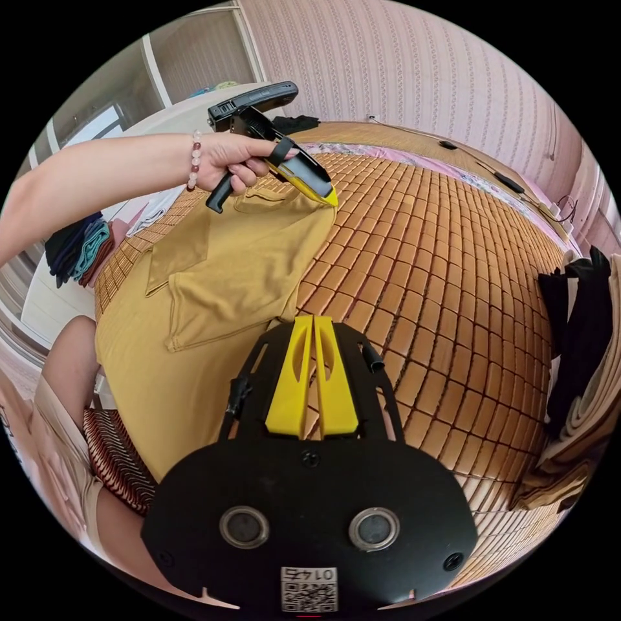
Straight-line distance, pixel column 306, row 216 to pixel column 176, row 300? (Unit: millimetres) Number only. 276
Straight-line distance, pixel column 455, row 343 to pixel column 198, row 263? (Unit: millimetres) Number only. 420
Straight-line distance, pixel column 469, row 264 to pixel column 281, row 186? (Unit: millimetres) Number only. 451
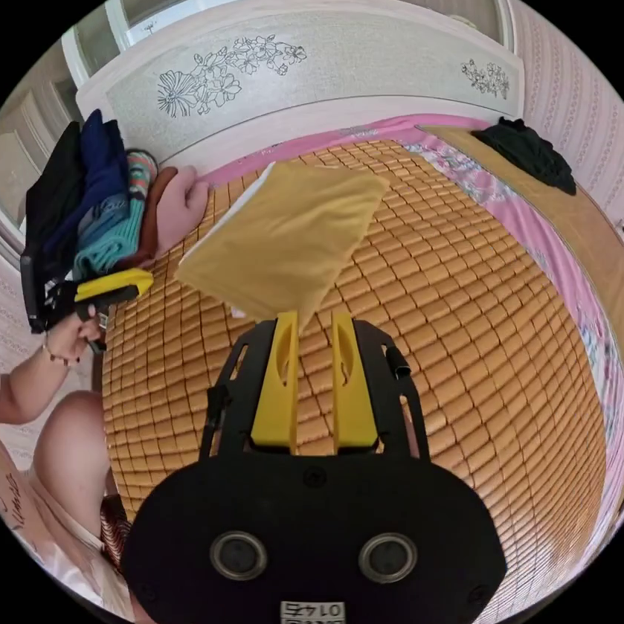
Straight-line distance, pixel column 445, row 309 to pixel column 200, row 330? (Unit: millimetres) Number only. 382
Straight-line distance, pixel column 331, row 155 to pixel column 151, row 404? (Unit: millimetres) Number only. 720
Straight-line distance, pixel column 483, row 389 to pixel column 190, row 297? (Unit: millimetres) Number only. 494
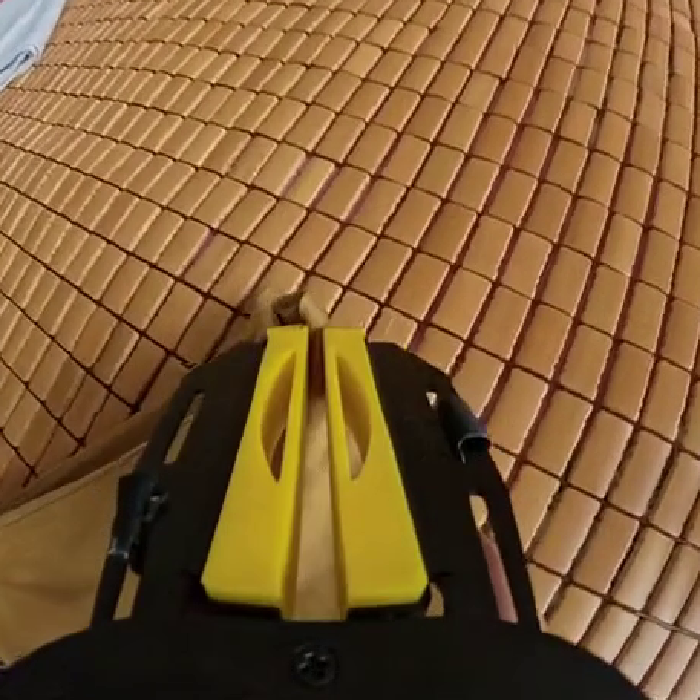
Straight-line distance, pixel column 395, row 45 to pixel column 201, row 267? (Unit: millimetres) Number only. 251
Straight-line distance, pixel column 673, row 94 to pixel column 552, row 356? (Unit: millimetres) Number only. 264
Straight-line distance, pixel column 369, row 282 to pixel column 192, row 688? (Unit: millimetres) Number only. 228
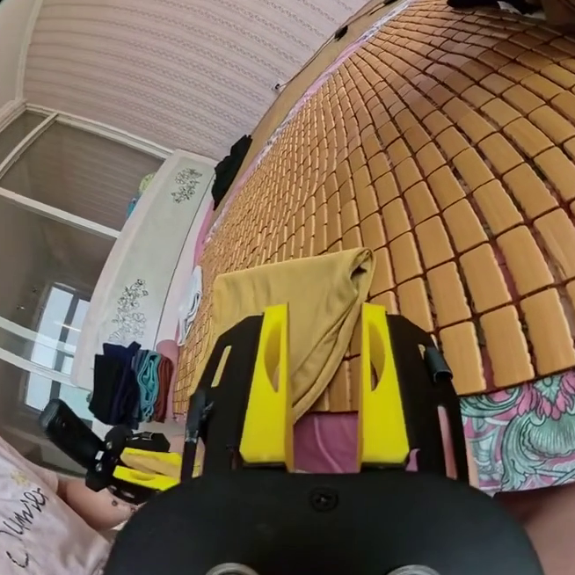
Straight-line distance, pixel column 467, row 296 to pixel column 461, row 100? (Unit: millimetres) Number only. 205
Straight-line distance, pixel column 144, row 244 to pixel column 481, row 251? (Unit: millimetres) Number only. 1816
Straight-line distance, pixel column 235, row 108 to pixel column 527, row 291? (Unit: millimetres) Number only. 2299
